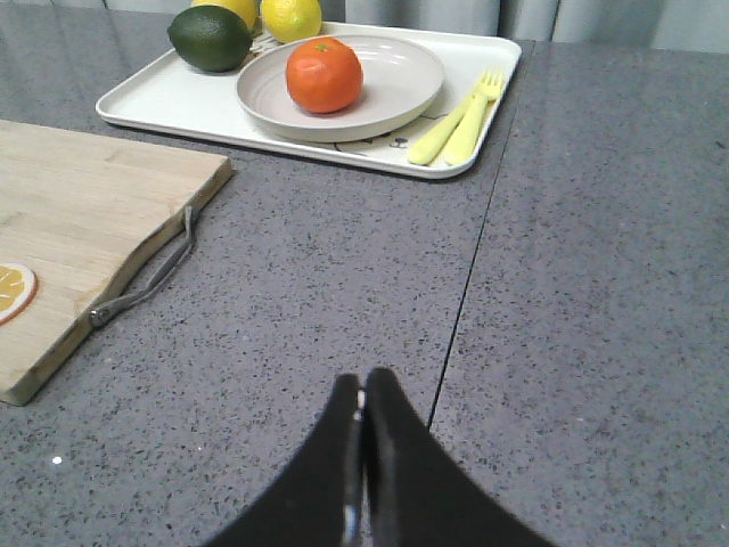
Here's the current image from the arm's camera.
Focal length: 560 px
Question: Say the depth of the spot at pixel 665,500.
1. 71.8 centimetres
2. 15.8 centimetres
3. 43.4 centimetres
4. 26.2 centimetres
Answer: 4

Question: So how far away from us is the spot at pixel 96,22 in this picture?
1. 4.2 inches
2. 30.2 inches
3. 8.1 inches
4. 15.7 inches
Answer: 2

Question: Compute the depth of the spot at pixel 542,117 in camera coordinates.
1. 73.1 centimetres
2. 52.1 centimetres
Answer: 2

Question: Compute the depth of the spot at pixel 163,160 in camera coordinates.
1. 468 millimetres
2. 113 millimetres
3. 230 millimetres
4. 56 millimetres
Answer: 1

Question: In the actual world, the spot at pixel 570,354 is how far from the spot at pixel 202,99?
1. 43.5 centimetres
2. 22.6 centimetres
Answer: 1

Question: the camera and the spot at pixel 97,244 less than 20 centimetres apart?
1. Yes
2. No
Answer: 2

